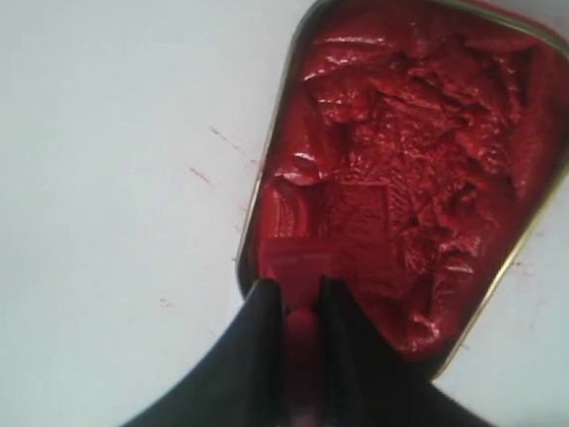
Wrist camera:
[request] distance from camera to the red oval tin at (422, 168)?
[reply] Maybe 15.7 centimetres.
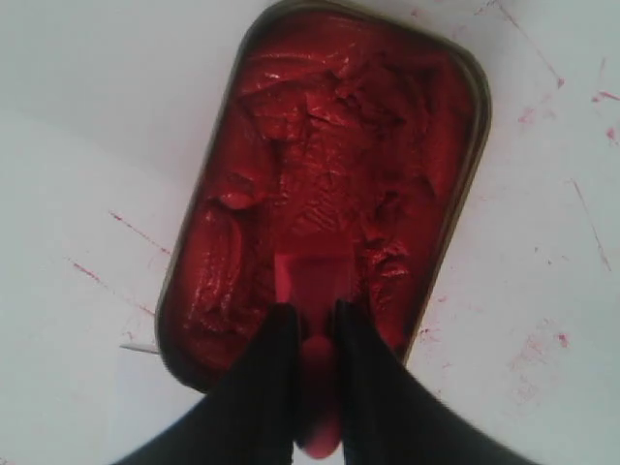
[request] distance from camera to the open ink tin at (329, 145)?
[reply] Maybe 16.2 centimetres.
